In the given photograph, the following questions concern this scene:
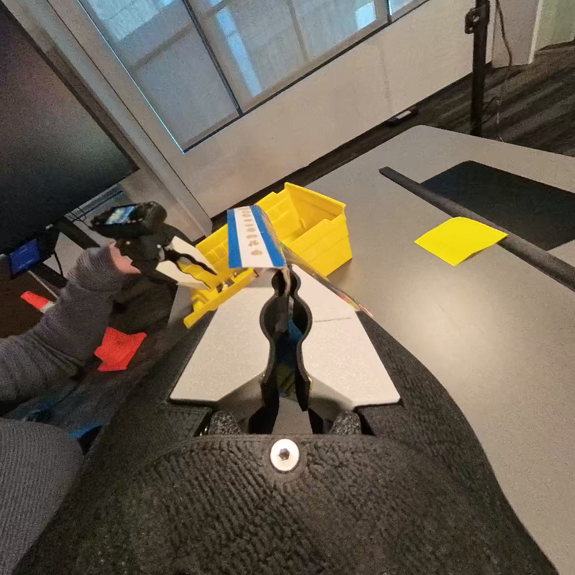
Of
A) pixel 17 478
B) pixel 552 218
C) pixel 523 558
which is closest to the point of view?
pixel 523 558

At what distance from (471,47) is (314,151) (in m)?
1.733

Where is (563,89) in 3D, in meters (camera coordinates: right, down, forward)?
(1.896, -1.362, 1.656)

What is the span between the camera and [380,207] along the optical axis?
48.0cm

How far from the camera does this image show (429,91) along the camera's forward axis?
8.192 ft

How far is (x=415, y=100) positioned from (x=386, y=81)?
1.291 feet

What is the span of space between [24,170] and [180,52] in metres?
1.774

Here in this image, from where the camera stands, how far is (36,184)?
3.898 ft

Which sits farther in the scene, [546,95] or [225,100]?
[225,100]

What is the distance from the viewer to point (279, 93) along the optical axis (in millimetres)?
2322

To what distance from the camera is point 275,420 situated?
0.944ft

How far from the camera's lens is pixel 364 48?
2218mm

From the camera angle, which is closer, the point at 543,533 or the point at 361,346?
the point at 361,346

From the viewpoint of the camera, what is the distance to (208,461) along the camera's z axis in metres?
0.049

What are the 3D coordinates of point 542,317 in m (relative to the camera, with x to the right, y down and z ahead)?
(0.252, 0.030, 0.239)

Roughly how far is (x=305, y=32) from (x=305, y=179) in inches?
47.02

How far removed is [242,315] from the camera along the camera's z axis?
0.309ft

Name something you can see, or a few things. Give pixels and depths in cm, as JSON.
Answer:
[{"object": "grey table", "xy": [451, 326], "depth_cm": 27.1}, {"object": "bin", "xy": [320, 236], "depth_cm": 35.8}, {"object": "dark strip", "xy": [466, 214], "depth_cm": 36.8}]
